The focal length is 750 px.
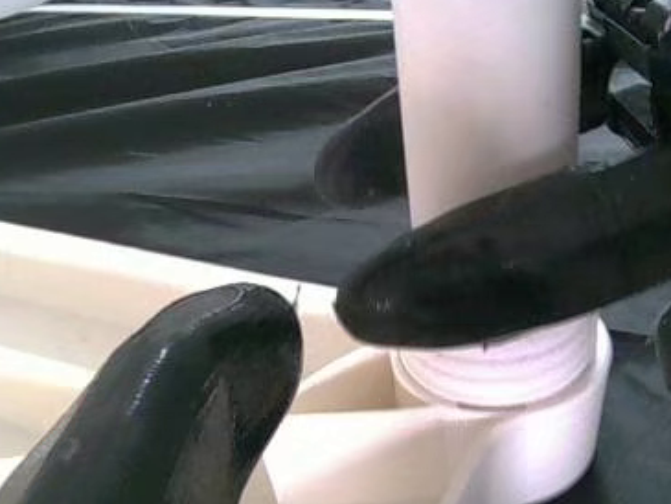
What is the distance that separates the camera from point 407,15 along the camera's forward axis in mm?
146

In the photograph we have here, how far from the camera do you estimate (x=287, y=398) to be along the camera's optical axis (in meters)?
0.10

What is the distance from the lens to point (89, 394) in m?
0.07

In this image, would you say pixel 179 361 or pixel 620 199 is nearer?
pixel 179 361

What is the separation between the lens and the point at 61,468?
6.2 centimetres

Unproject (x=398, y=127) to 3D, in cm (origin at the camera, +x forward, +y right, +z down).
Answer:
(19.2, 1.6, -3.1)

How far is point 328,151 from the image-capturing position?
20.7cm

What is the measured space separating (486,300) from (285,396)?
4.8cm

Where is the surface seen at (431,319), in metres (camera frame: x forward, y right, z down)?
(0.136, 0.017, 0.012)

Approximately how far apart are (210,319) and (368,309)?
0.06 meters

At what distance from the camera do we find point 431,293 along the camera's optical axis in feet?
0.44

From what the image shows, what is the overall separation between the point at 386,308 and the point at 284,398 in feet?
0.15

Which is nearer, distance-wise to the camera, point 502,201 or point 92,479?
point 92,479

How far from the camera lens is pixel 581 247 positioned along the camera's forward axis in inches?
4.88

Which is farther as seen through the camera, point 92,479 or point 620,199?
point 620,199

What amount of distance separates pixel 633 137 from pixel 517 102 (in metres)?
0.04

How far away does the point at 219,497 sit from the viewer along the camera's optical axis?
0.07 metres

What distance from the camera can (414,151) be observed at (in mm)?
157

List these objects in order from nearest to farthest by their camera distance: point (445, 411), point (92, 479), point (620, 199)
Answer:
point (92, 479), point (620, 199), point (445, 411)

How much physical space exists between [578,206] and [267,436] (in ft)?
0.22

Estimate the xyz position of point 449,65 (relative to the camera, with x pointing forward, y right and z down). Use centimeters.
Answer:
(14.1, 2.1, -3.5)

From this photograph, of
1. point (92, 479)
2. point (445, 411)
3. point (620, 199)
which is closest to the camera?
point (92, 479)

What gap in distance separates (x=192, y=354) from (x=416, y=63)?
9.0 cm
